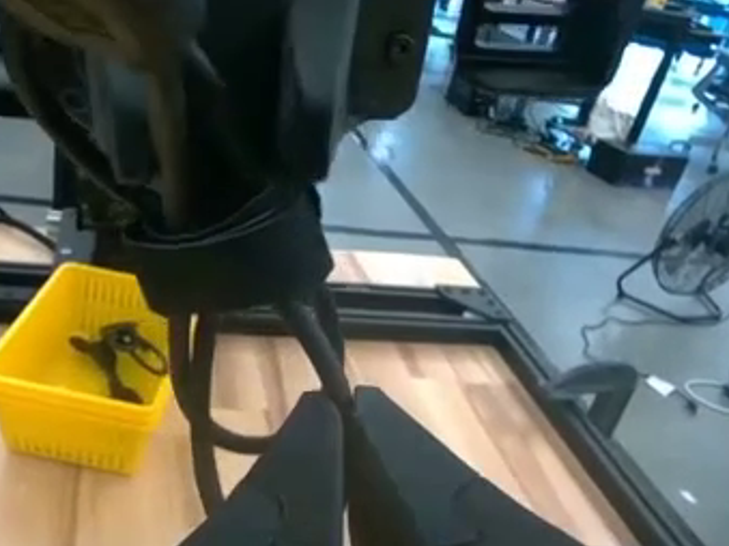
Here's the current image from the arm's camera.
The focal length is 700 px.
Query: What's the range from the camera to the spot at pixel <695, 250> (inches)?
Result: I'd estimate 116.7 in.
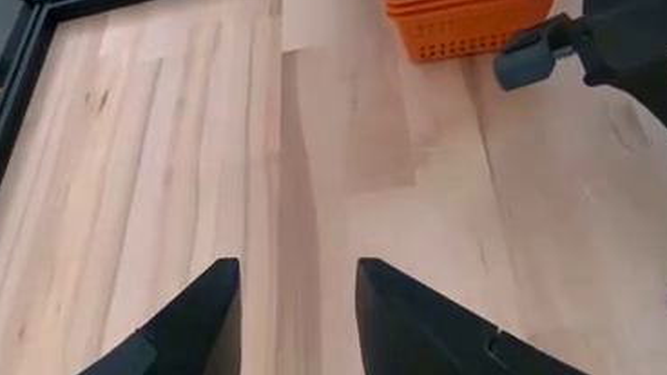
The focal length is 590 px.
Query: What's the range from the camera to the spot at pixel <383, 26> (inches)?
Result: I'd estimate 19.2 in.
